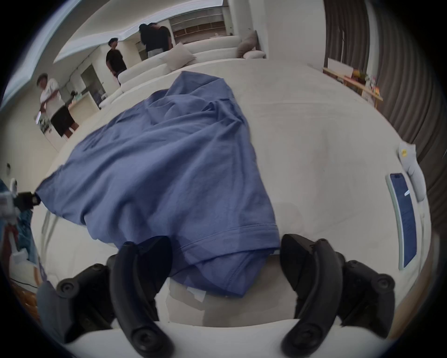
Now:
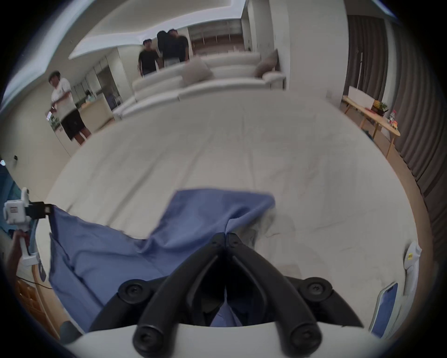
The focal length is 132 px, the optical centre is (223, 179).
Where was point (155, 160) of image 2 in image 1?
[143, 100]
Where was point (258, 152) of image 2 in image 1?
[226, 78]
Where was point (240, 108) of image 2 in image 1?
[216, 66]
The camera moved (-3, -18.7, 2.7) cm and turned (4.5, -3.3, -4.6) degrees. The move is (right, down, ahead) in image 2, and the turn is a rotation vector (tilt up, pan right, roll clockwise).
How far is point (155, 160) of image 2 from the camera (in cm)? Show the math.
Match in image 1: (143, 100)
Lens distortion: too large to triangulate
Depth ≈ 32.3 cm
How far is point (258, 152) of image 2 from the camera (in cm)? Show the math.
Match in image 1: (226, 78)
Lens distortion: too large to triangulate
Depth ≈ 28.3 cm
